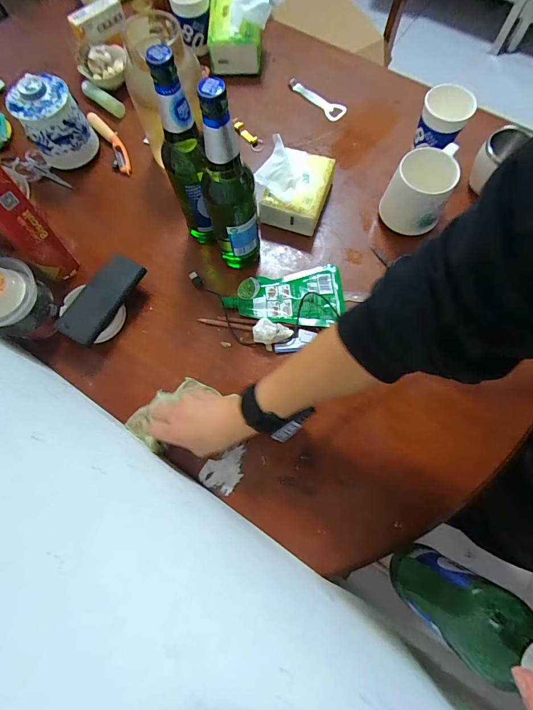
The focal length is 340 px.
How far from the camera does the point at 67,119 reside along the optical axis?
556 millimetres

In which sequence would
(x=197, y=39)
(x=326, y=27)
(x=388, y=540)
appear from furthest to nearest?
1. (x=326, y=27)
2. (x=197, y=39)
3. (x=388, y=540)

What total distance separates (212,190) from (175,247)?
17.8 centimetres

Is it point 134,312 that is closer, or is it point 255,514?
point 255,514

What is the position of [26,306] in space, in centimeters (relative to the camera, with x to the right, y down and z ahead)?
(-33.1, -6.7, 47.4)

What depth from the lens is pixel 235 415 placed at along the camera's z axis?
441 mm

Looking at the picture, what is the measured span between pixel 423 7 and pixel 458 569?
84.98 inches

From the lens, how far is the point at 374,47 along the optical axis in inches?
38.91

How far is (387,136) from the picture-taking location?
0.648m

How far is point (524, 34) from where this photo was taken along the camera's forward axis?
4.993 feet

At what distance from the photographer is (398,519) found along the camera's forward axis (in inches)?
17.92

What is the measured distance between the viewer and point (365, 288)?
0.555 m

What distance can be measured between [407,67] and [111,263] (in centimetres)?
210.7

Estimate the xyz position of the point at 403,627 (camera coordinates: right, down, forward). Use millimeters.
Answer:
(189, 377, 474)

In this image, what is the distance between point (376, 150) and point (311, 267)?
0.922ft

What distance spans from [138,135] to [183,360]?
1.469ft

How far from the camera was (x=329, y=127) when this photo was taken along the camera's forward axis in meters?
0.660

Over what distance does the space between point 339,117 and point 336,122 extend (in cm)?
1.2

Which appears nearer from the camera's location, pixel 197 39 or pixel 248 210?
pixel 248 210

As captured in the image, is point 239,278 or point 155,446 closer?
point 155,446

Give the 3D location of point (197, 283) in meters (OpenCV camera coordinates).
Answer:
(-0.112, -0.118, 0.561)

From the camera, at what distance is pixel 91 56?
64.0 cm

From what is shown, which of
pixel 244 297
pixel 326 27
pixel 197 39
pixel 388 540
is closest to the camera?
pixel 388 540
